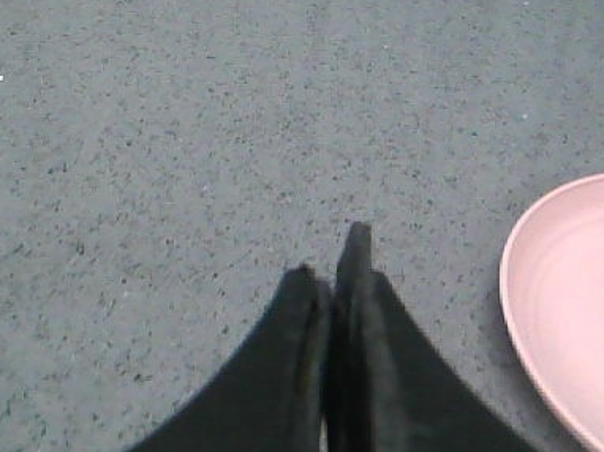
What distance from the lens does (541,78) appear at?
50.9 cm

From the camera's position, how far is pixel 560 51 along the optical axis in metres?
0.54

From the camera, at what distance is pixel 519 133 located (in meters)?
0.46

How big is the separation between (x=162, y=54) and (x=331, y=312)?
0.42 meters

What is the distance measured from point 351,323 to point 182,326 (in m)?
0.25

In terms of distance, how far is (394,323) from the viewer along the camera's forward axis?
0.10 m

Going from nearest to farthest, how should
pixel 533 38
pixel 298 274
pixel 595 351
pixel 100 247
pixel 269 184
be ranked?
pixel 298 274 → pixel 595 351 → pixel 100 247 → pixel 269 184 → pixel 533 38

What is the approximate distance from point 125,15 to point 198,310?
0.28 meters

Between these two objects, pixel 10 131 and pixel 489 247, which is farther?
pixel 10 131

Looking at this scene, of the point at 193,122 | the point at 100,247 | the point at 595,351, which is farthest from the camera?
the point at 193,122

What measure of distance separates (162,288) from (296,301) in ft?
0.86

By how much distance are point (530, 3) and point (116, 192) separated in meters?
0.36

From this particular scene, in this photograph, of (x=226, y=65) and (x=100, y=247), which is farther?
(x=226, y=65)

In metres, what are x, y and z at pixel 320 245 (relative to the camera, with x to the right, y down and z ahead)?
(0.009, 0.010, 0.387)

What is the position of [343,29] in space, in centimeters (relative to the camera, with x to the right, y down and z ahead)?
(3.0, -14.2, 54.7)

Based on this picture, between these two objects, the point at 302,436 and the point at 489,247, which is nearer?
the point at 302,436

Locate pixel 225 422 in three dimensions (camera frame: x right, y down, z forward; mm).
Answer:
(-7, 19, 77)

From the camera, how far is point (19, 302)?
0.36m

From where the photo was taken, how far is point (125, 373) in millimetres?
331

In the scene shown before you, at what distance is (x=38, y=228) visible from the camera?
0.39 m

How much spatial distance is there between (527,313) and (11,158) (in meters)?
0.28

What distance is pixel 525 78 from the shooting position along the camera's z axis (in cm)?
50.8

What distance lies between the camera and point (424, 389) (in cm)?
8.5
